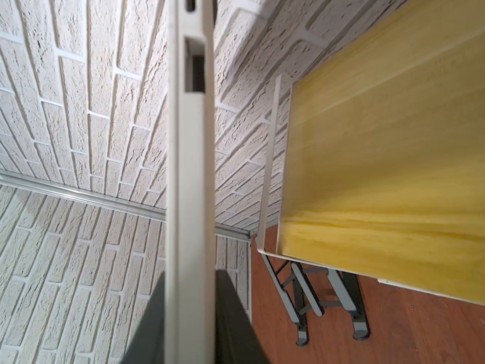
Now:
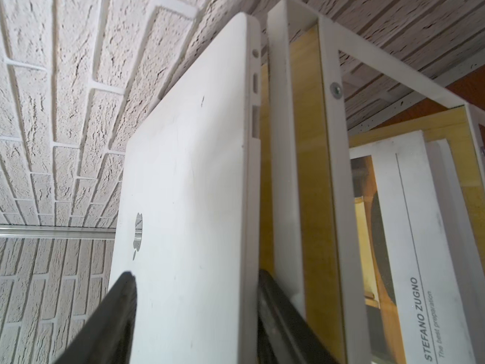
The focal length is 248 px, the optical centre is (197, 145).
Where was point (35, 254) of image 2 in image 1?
[109, 225]
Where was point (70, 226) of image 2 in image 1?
[143, 204]
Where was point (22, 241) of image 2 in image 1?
[99, 209]
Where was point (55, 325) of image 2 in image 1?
[121, 299]
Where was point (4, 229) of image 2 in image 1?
[85, 194]
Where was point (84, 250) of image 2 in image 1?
[153, 231]
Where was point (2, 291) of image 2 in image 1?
[79, 252]
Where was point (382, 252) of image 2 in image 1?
out of view
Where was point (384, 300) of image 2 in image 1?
out of view
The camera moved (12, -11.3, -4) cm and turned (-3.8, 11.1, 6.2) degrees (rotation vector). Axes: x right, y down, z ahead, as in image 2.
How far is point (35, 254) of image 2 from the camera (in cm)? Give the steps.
Same point in image 1: (109, 225)
Lens distortion: small, but non-square pixels can throw off triangulation
Estimated depth: about 89.5 cm
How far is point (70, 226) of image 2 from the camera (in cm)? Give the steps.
Same point in image 1: (143, 204)
Lens distortion: small, but non-square pixels can throw off triangulation
Estimated depth: about 95.1 cm
